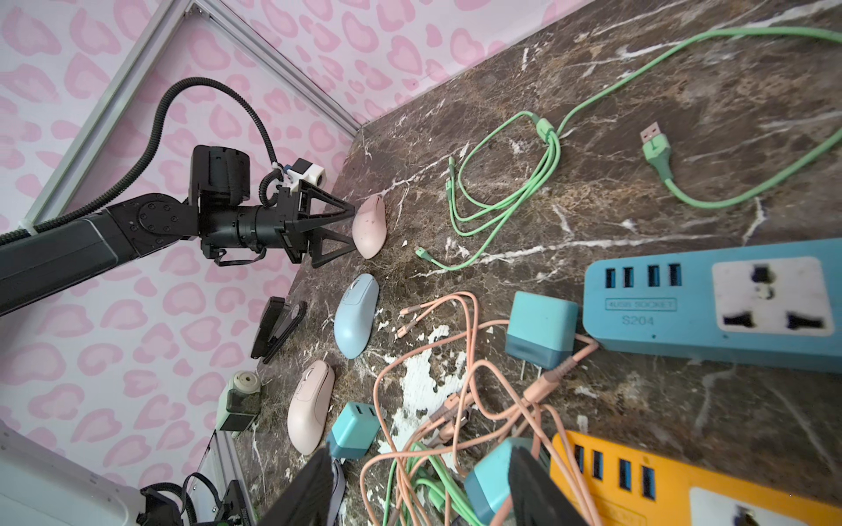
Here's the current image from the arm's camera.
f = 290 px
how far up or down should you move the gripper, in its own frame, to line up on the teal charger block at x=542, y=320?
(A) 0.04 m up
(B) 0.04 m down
B

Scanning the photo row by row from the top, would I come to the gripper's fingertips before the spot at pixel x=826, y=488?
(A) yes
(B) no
A

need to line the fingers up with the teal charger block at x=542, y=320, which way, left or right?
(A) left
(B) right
B

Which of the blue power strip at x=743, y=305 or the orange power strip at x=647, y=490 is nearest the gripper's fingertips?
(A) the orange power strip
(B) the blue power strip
A

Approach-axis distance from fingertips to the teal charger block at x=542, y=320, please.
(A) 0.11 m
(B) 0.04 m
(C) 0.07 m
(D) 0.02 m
A

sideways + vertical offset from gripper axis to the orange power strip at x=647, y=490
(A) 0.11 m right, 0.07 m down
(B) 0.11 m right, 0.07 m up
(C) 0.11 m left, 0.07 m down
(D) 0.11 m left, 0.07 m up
A

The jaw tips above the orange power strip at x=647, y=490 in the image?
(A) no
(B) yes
B

